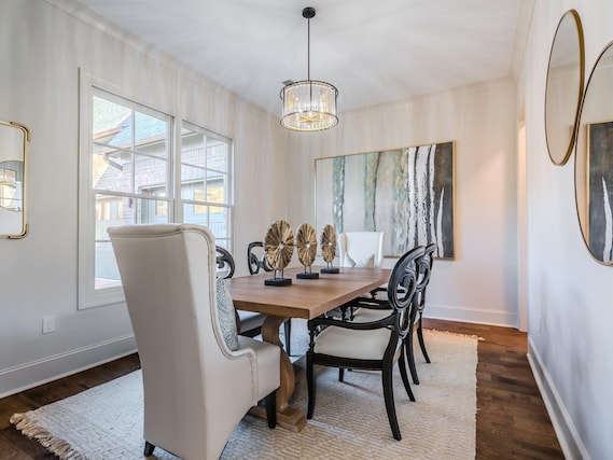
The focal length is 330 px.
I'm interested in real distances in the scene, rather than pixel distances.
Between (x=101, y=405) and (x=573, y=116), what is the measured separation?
9.24 ft

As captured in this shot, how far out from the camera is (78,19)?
2429mm

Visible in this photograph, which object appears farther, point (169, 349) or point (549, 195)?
point (549, 195)

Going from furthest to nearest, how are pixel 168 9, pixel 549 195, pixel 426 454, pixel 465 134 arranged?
1. pixel 465 134
2. pixel 168 9
3. pixel 549 195
4. pixel 426 454

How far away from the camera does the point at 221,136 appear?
3878 mm

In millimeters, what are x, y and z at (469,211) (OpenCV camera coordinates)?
(1846, -208, 3893)

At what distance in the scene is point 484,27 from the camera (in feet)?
9.20

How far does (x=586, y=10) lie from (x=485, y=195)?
8.52 feet

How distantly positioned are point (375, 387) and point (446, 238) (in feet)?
7.65

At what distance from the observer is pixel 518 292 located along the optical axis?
11.6 feet

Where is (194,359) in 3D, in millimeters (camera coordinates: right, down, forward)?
(-405, 465, 1188)

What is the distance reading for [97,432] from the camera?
1623 millimetres

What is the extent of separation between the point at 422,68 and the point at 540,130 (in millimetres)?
1563

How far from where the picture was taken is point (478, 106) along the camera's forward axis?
12.7 feet

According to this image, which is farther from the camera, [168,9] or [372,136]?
[372,136]

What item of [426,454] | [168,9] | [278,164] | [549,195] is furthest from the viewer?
[278,164]

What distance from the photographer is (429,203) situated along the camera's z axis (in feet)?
13.2

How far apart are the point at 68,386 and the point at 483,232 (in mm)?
4042

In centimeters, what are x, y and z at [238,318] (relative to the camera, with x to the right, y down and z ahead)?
(-42, 54, 202)

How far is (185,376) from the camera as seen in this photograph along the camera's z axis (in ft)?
4.03

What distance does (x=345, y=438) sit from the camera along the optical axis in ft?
5.24

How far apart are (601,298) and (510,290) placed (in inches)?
106

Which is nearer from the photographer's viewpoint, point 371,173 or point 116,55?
point 116,55
